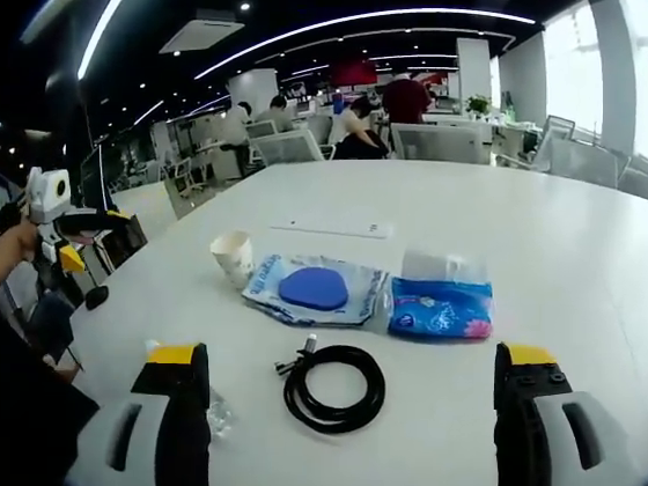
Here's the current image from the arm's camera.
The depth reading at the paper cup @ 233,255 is 38 centimetres.
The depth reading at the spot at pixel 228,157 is 402 centimetres.
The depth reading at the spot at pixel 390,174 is 84 centimetres.
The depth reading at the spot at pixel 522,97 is 281 centimetres.
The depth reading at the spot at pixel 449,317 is 27 centimetres.
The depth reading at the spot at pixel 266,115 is 297 centimetres.
